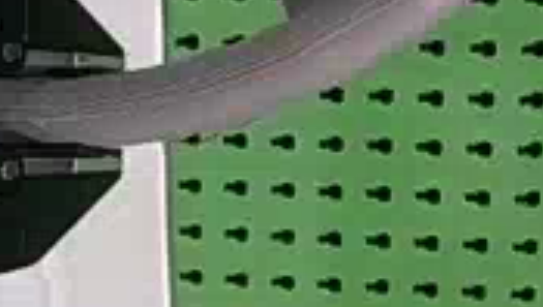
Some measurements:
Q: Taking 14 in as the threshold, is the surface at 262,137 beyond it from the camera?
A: Yep
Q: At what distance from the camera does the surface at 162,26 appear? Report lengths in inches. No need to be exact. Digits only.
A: 28
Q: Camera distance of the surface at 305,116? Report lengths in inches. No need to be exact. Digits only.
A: 27
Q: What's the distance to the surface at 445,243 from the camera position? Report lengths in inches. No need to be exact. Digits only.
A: 26
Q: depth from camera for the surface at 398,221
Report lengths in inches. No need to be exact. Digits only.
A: 27
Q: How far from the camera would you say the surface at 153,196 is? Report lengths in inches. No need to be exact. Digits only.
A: 28
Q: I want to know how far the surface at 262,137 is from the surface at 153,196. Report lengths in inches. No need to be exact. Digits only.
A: 5
